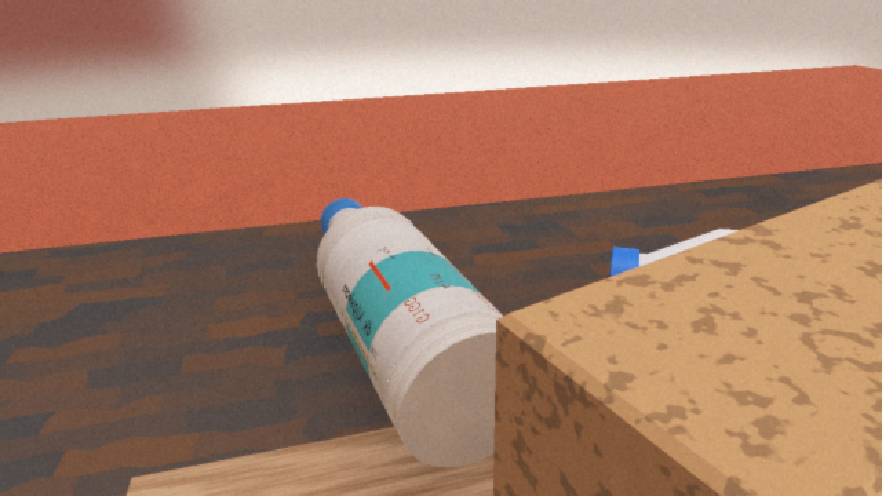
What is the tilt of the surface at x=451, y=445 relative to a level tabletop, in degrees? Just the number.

90

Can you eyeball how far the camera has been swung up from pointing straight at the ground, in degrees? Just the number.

64

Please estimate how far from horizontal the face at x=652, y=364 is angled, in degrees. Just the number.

0

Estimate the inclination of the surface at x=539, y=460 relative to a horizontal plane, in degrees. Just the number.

90

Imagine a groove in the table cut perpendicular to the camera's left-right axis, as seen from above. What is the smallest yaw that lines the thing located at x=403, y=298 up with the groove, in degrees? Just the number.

22

